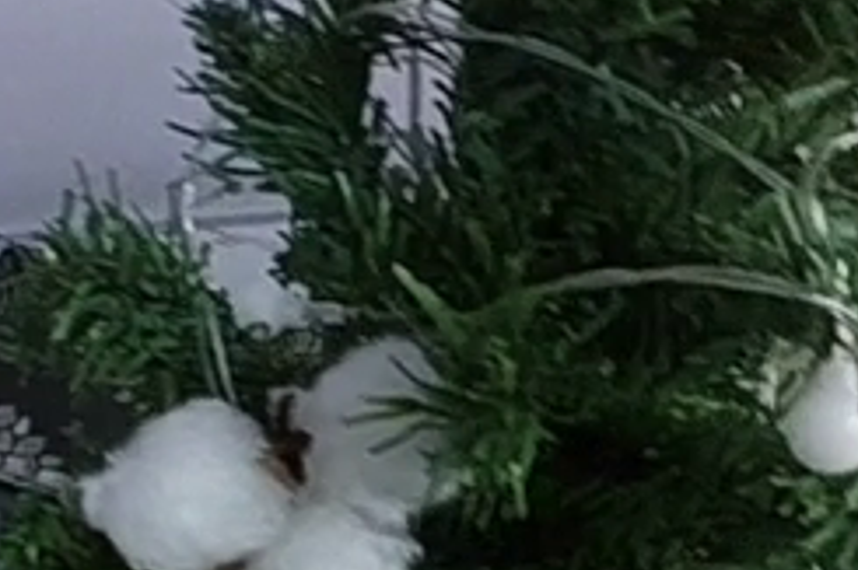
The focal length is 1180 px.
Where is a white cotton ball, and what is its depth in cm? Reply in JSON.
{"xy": [187, 498], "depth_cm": 18.2}
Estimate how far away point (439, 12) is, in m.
0.220
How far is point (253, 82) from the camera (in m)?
0.240
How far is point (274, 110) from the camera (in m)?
0.244
